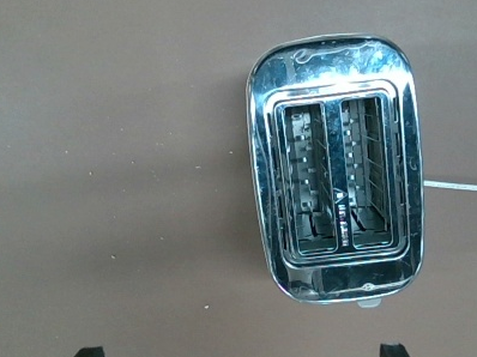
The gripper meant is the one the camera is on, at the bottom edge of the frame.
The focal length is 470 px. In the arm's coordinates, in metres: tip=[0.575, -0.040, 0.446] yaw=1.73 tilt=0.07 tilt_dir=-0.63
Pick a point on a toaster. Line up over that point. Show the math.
Toaster: at (337, 185)
Where the gripper would land: (274, 202)
Gap right in the image ~ 0.058 m
Gap up in the image ~ 0.015 m
Image right, in the arm's axes = (cos(yaw), sin(yaw)) = (cos(1.73), sin(1.73)) = (-0.159, 0.987)
Image up, in the arm's axes = (-sin(yaw), cos(yaw)) = (-0.987, -0.159)
Move = gap right * image right + gap up * image up = 0.058 * (-0.159, 0.987) + 0.015 * (-0.987, -0.159) = (-0.024, 0.055) m
Target = tip + move = (0.575, -0.040) + (-0.024, 0.055) = (0.551, 0.015) m
Length of the move = sqrt((-0.024)**2 + 0.055**2) = 0.060 m
Lined up before moving (within 0.02 m)? 0.060 >= 0.02, so no
